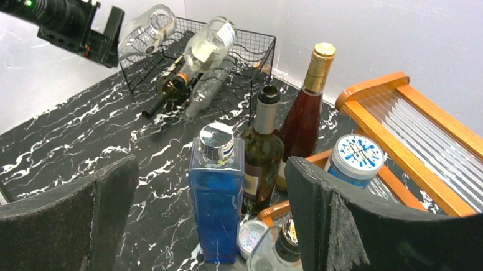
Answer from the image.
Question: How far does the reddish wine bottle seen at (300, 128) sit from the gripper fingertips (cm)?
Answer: 31.8

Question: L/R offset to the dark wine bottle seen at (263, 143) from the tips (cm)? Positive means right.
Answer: 6.4

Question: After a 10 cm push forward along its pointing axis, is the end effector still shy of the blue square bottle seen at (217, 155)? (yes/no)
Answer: No.

